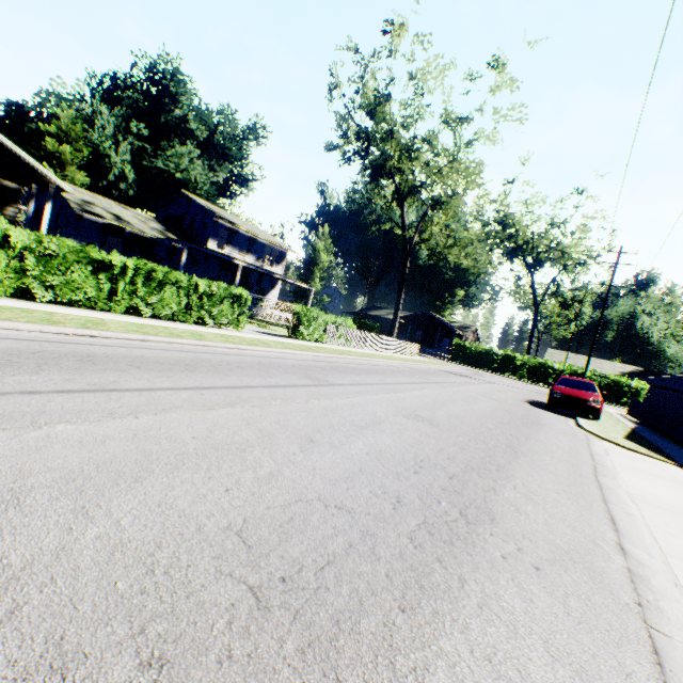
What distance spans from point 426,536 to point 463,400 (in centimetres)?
881

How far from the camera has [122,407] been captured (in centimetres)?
373

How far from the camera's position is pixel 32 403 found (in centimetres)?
328

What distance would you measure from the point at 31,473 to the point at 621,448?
39.4 ft

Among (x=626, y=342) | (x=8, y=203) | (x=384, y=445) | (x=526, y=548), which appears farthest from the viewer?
(x=626, y=342)

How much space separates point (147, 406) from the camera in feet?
12.9

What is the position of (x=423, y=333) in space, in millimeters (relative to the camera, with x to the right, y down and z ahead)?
(14523, -1424, 60750)

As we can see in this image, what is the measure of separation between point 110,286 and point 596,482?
40.7ft

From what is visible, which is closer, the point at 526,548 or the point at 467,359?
the point at 526,548

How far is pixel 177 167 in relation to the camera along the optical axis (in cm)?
3981

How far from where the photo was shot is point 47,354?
4.97 m

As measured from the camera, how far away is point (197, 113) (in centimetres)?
4488

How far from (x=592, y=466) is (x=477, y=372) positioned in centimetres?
2696

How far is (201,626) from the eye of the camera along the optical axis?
4.99 feet

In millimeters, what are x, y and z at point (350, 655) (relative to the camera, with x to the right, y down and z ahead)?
(41, 1433, 1557)

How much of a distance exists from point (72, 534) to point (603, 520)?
4.98 m

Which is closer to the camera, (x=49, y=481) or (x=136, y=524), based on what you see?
(x=136, y=524)

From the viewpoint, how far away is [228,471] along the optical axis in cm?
293

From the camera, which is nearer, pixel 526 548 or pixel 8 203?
pixel 526 548

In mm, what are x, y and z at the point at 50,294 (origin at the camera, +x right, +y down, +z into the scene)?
(-7591, -1240, 8914)

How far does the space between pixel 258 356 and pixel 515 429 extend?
22.5 feet

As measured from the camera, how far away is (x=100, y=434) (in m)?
3.00

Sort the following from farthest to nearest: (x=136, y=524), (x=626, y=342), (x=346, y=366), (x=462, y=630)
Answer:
1. (x=626, y=342)
2. (x=346, y=366)
3. (x=136, y=524)
4. (x=462, y=630)
